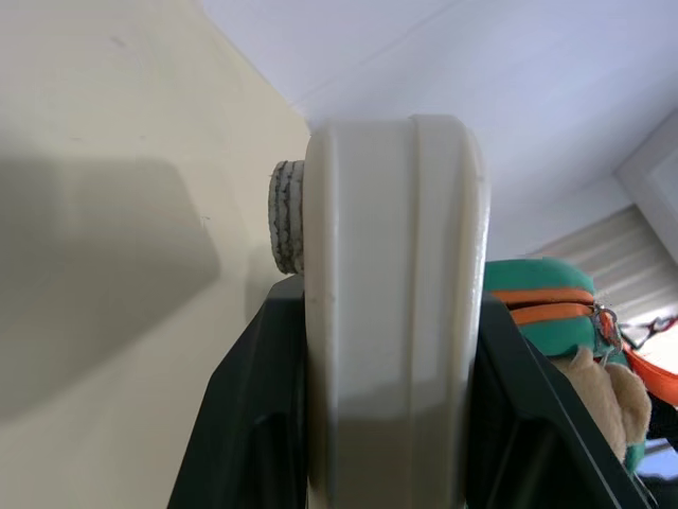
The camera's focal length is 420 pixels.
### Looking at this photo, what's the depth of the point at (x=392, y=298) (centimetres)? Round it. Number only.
6

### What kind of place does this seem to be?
Indoors, beside a plain cream wall

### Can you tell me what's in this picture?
A black gripper holds a smooth white plastic object close to a cream wall, with a green item with orange trim and something tan and fuzzy off to the right.

